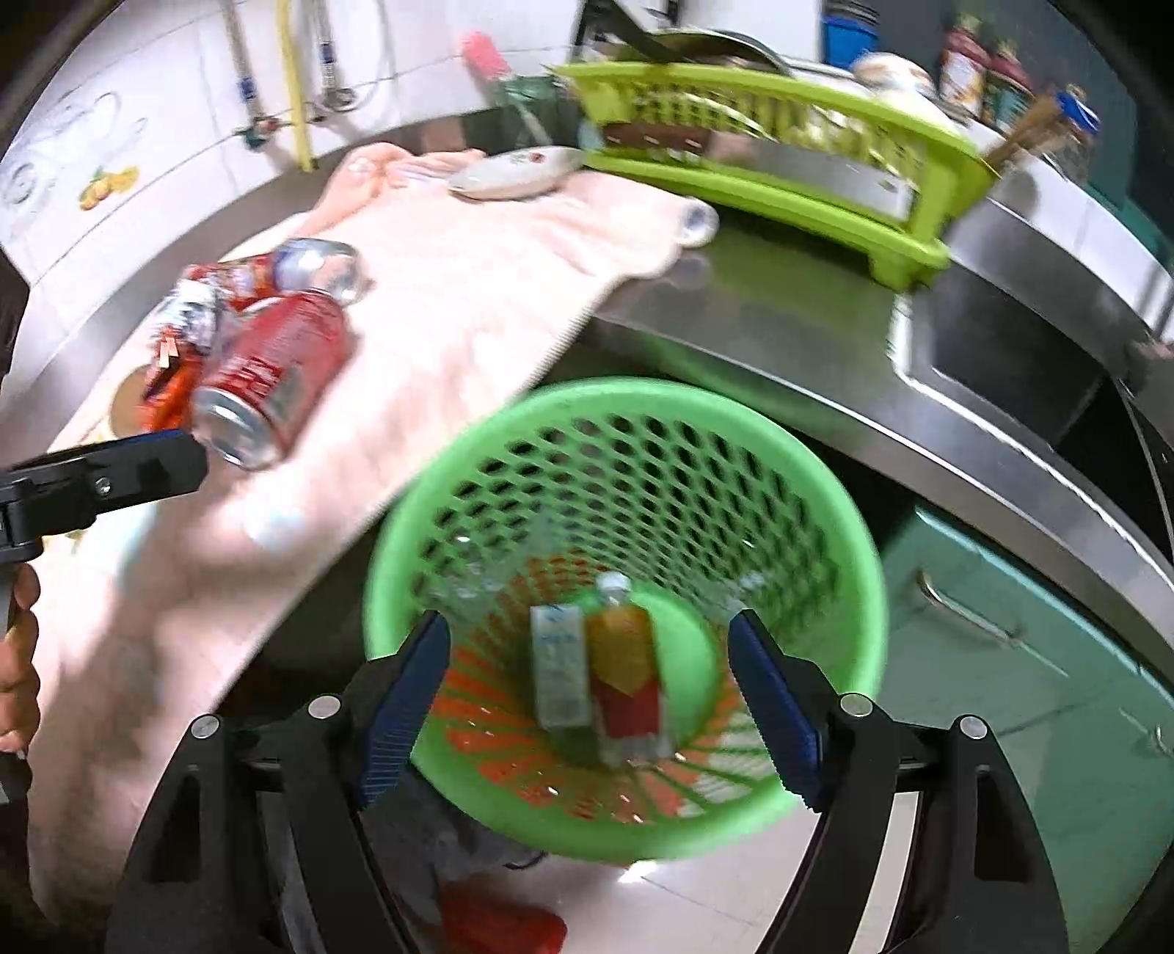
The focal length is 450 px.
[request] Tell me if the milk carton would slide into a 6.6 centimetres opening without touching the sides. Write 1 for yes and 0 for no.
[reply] 1
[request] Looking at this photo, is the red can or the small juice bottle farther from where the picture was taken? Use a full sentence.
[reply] Depth comparison of the red can and the small juice bottle: the farther is the small juice bottle.
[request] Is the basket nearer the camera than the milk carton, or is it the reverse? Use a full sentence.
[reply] For the basket versus the milk carton, closer to the camera is the basket.
